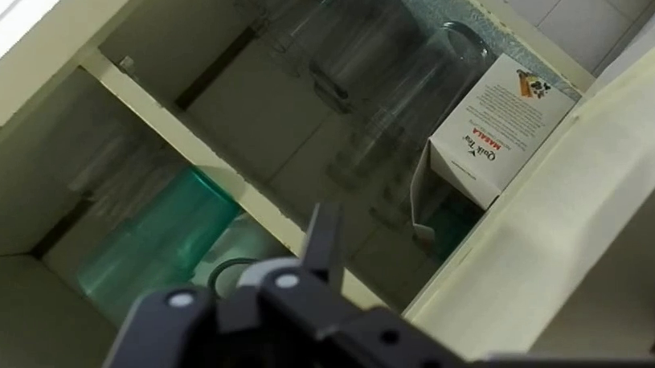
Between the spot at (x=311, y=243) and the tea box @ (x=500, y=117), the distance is 49.6 cm.
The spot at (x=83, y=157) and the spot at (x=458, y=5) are 42.8 cm apart.
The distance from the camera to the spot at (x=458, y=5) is 59.5 cm.
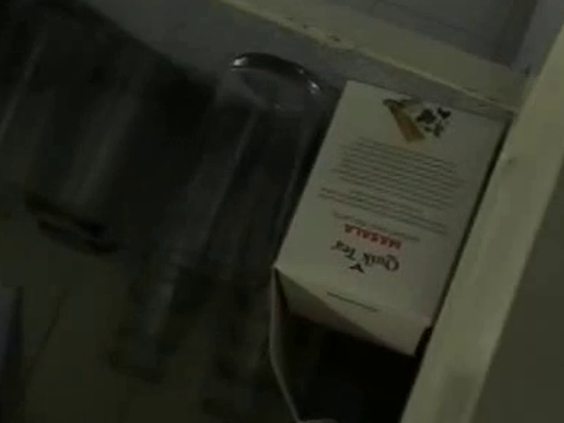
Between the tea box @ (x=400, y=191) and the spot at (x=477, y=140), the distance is 5.3 cm.
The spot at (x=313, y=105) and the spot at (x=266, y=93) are 3.1 cm apart.
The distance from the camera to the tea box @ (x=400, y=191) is 63.5 cm.
